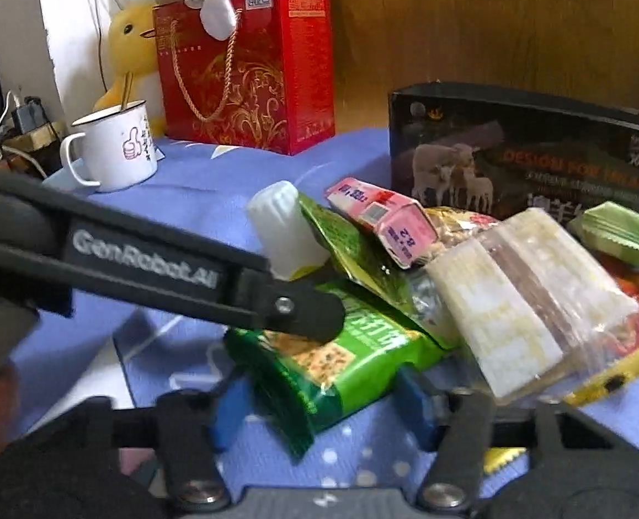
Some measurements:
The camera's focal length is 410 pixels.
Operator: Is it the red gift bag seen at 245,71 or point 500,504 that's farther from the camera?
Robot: red gift bag seen at 245,71
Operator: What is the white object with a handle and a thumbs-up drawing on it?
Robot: Mug
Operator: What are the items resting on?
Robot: A blue patterned cloth
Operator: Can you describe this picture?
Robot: A black gripper reaches toward a pile of packaged snacks on a cloth-covered surface, with a white mug, a red gift bag and a black box behind them.
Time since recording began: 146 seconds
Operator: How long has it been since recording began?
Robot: It has been 146 seconds since recording began.
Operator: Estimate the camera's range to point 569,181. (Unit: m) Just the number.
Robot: 0.226
